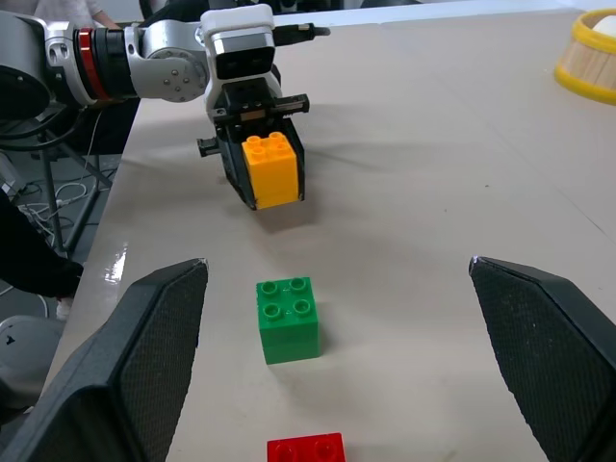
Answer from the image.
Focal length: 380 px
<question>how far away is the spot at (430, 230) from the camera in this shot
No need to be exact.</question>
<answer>28 cm</answer>
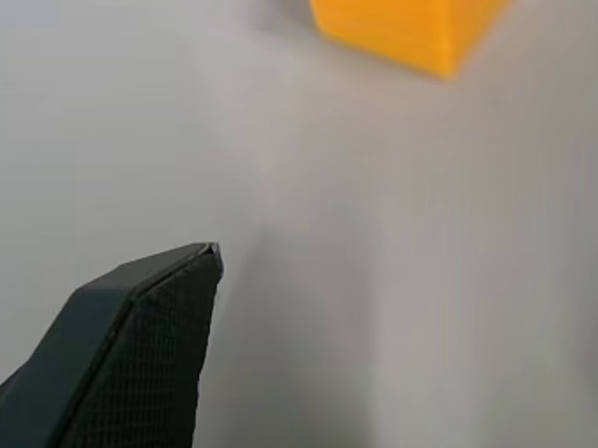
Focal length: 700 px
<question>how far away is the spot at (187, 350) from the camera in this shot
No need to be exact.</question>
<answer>9 cm</answer>
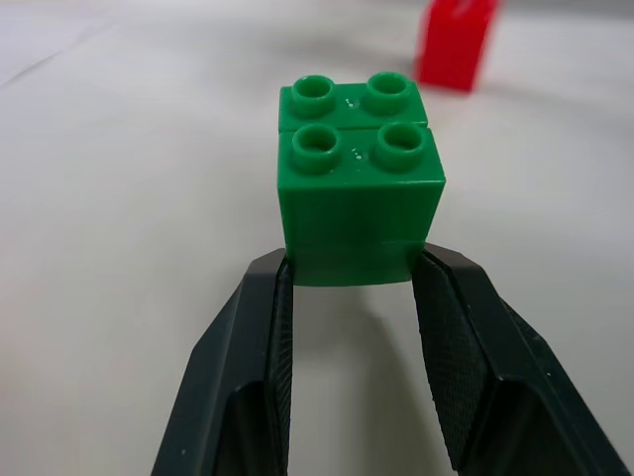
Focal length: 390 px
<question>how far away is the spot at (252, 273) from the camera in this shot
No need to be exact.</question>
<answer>9 cm</answer>
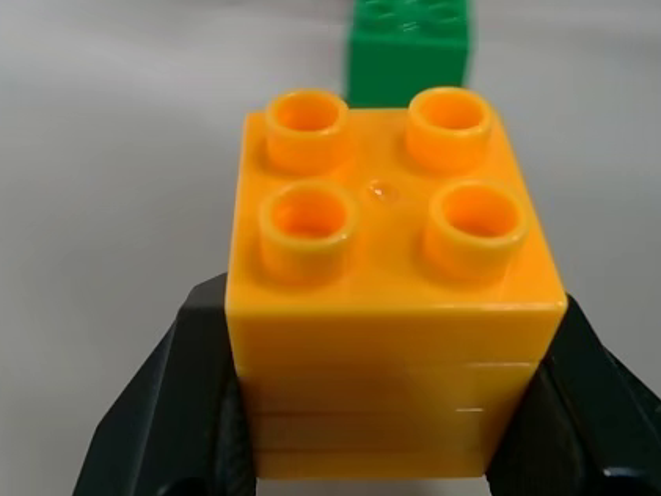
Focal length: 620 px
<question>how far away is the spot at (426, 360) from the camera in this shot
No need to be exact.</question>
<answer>7 cm</answer>
